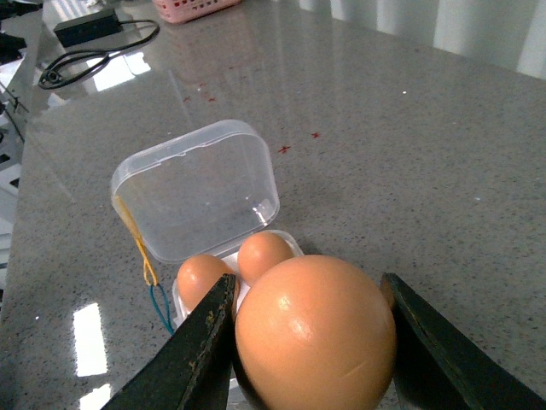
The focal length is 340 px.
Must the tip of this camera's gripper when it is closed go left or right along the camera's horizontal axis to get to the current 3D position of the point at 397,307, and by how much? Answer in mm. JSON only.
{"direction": "right", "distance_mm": 23}

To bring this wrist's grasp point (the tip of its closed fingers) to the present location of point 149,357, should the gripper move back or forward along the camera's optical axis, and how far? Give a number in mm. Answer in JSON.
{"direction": "forward", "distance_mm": 155}

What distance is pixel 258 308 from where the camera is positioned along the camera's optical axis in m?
0.08

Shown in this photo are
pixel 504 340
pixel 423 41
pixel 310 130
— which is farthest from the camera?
pixel 423 41

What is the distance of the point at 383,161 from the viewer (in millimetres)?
365

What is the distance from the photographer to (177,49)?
0.80 m

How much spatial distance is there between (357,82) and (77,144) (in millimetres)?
452

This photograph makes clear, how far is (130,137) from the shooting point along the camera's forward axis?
0.52 metres

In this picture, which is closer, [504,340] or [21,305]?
[504,340]

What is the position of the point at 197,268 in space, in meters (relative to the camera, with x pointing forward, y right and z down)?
(0.232, -0.052, 0.041)

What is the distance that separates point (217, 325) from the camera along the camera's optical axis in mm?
75

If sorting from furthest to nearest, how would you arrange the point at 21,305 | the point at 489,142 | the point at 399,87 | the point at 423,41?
the point at 423,41 → the point at 399,87 → the point at 489,142 → the point at 21,305

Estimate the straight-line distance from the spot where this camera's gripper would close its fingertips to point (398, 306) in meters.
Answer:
0.03

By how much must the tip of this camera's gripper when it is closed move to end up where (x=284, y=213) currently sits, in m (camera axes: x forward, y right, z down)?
(0.240, 0.003, -0.019)

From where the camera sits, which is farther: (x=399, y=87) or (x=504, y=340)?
(x=399, y=87)

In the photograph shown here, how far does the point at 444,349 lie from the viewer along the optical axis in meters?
0.07

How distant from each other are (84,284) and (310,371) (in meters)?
0.32

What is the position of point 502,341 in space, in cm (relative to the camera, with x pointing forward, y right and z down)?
(21.3, 14.5, 8.4)

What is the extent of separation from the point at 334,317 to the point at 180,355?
32 millimetres

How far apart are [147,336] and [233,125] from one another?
18.1cm

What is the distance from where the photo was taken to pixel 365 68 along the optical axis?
1.761 feet

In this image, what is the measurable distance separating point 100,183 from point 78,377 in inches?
10.34

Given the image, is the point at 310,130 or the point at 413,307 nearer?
the point at 413,307

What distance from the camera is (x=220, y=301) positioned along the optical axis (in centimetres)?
8.2

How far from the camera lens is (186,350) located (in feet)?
0.22

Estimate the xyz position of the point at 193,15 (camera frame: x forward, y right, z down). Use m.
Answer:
(0.897, -0.215, -0.514)

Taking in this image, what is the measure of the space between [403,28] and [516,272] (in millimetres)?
503
